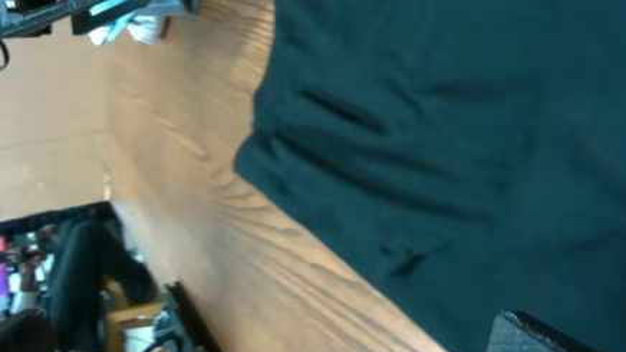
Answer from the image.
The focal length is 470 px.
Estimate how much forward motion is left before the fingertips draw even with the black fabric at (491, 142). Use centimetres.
12.1 cm from the fingertips.
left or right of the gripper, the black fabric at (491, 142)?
My answer: right.
